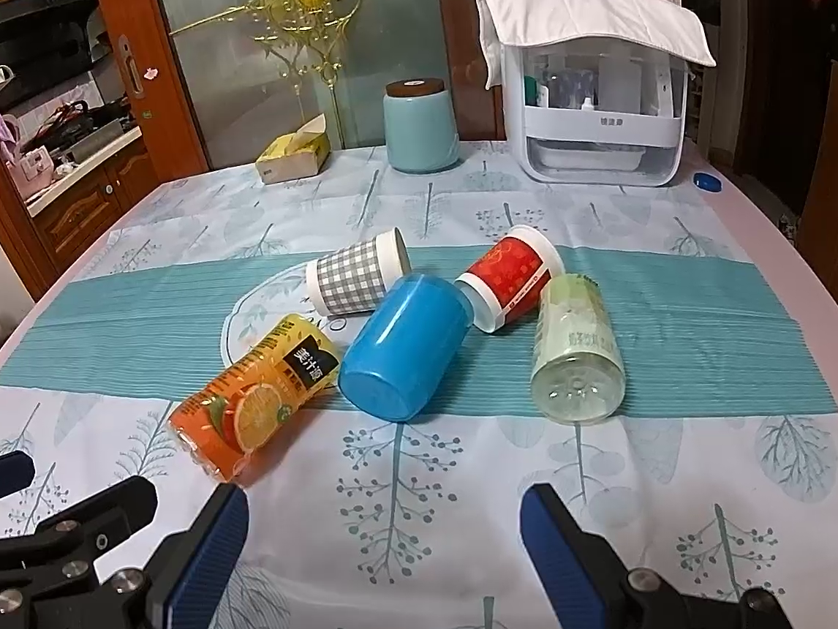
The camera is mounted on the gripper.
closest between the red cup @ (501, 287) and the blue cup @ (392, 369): blue cup
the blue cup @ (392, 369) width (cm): 6.6
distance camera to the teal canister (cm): 55.6
